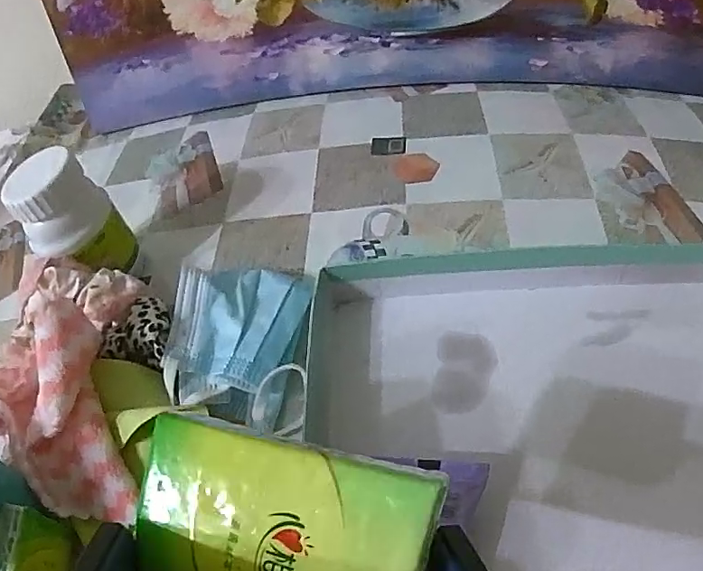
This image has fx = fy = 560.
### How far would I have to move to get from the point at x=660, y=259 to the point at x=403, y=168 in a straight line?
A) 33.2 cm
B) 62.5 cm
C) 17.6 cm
C) 17.6 cm

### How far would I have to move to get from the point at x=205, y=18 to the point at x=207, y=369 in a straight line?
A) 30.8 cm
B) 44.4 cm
A) 30.8 cm

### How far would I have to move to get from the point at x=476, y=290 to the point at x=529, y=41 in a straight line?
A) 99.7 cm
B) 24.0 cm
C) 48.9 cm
B) 24.0 cm

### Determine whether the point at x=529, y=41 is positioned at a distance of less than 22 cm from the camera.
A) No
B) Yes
A) No

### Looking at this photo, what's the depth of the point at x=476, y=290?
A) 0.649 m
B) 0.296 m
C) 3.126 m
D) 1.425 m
B) 0.296 m

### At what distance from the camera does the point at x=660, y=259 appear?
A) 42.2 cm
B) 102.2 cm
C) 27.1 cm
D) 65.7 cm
C) 27.1 cm

